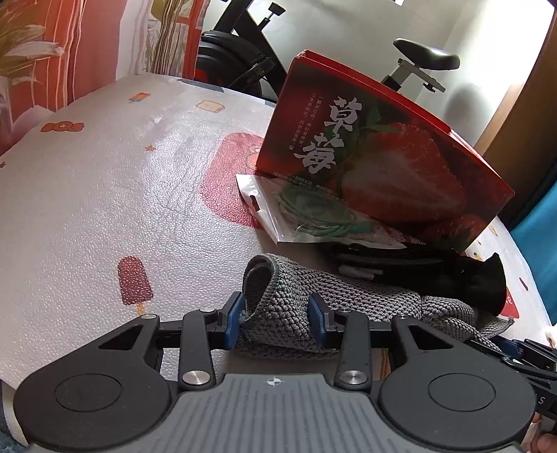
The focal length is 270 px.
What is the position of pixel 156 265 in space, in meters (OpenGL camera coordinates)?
(-0.083, -0.026, -0.166)

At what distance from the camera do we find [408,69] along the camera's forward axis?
72.8 cm

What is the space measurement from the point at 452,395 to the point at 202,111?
1.338 ft

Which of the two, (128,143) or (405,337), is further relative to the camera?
(128,143)

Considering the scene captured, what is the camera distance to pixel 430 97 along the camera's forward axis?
0.922 meters

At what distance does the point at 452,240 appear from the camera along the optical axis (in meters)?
0.296

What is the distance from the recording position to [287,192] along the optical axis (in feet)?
0.853

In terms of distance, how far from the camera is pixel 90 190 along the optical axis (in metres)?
0.186

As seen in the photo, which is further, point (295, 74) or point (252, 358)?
point (295, 74)

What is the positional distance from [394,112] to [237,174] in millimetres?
169

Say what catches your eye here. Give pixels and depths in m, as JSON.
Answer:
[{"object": "red strawberry box", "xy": [379, 156], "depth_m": 0.247}, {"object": "grey knitted cloth", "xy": [290, 304], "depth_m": 0.126}]

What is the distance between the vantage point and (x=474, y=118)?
64.3cm

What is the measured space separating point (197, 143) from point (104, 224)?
15.6 cm

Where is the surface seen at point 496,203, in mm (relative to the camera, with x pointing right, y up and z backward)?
(272, 31, -248)

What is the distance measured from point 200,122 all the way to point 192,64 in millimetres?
489

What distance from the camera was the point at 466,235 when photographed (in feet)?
0.943

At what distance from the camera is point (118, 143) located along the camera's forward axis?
0.242 m

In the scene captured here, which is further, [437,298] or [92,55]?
[92,55]
